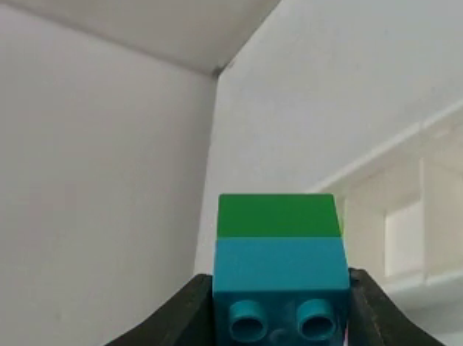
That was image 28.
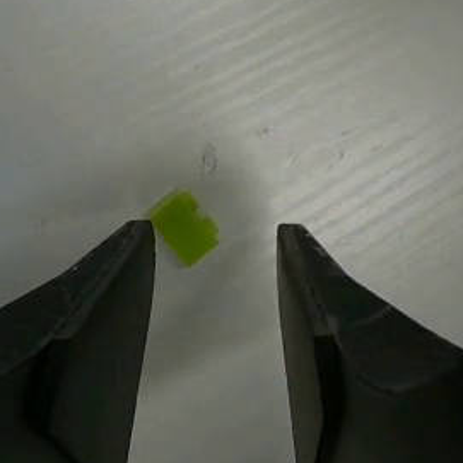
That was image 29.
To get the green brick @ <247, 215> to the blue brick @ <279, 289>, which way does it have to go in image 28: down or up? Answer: down
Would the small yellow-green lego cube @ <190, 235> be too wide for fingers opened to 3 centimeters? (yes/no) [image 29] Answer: No.
